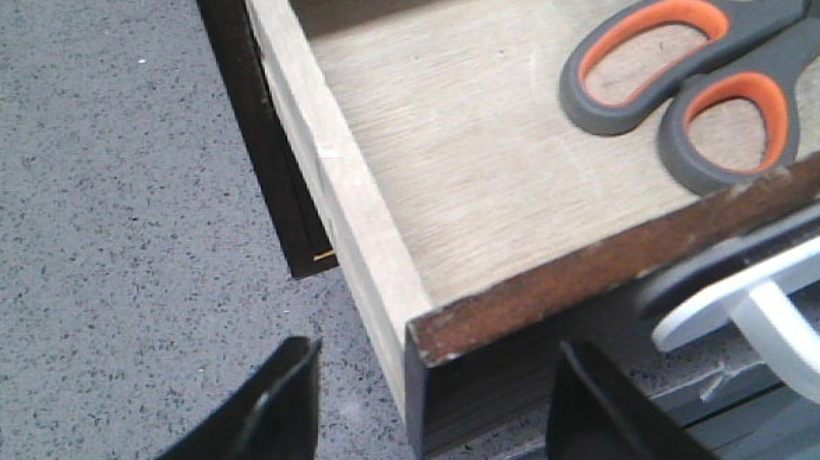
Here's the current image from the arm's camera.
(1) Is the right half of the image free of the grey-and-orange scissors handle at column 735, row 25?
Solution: No.
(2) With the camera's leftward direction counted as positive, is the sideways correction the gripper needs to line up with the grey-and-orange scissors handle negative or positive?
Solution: Negative.
